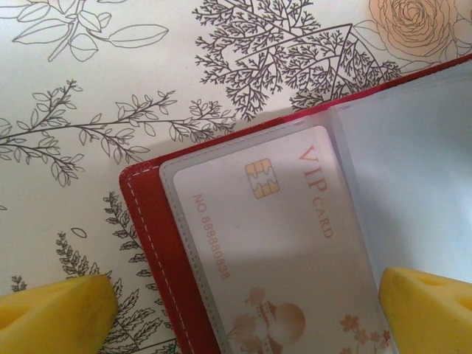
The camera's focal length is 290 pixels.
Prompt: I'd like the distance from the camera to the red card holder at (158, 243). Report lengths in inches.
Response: 3.5 inches

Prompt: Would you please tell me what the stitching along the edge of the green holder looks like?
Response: The holder is actually red rather than green, and its edge has a line of light-coloured stitching.

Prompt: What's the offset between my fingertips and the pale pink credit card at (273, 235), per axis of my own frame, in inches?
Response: 0.4 inches right / 0.6 inches up / 0.2 inches forward

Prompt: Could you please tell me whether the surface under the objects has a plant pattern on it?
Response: Yes, the surface is decorated with drawings of leaves and branches.

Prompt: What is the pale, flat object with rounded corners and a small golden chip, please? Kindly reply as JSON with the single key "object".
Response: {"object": "VIP card"}

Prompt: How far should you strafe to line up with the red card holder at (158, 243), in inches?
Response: 1.0 inches left

